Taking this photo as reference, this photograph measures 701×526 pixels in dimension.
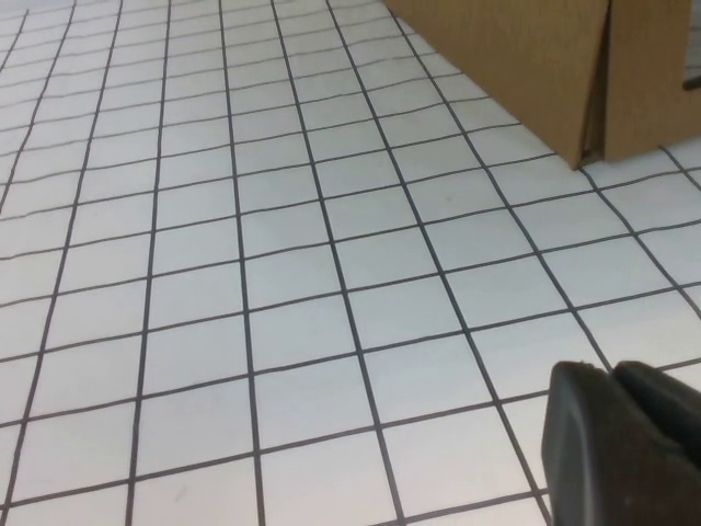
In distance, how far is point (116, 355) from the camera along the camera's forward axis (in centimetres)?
27.8

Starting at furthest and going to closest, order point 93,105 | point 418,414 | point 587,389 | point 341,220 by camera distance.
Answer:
1. point 93,105
2. point 341,220
3. point 418,414
4. point 587,389

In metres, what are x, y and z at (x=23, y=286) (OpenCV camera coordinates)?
(-0.158, 0.008, 0.323)

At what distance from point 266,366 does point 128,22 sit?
43.8 cm

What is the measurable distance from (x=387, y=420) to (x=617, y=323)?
0.095 metres

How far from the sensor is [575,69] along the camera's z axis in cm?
30.5

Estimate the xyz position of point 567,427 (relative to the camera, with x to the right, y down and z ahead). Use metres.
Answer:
(0.033, 0.024, 0.102)

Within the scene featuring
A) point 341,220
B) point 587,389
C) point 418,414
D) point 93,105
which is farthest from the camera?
point 93,105

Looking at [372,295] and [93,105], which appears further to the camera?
[93,105]

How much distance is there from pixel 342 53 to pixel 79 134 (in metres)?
0.186

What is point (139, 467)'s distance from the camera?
23.6 centimetres

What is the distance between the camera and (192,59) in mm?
501

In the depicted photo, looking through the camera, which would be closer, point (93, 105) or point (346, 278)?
point (346, 278)

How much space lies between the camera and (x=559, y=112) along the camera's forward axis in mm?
328

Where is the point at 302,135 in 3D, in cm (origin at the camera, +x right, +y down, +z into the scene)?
(-3.0, -7.9, 39.5)

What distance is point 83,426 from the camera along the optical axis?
0.253 meters

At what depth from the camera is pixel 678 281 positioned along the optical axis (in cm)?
26.6

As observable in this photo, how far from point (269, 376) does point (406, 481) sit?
70 millimetres

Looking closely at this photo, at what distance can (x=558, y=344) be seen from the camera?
25.0 cm

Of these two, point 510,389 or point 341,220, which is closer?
point 510,389

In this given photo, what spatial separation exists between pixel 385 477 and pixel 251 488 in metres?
0.045

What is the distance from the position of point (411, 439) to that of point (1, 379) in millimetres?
172

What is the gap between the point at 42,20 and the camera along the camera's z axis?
2.039 ft
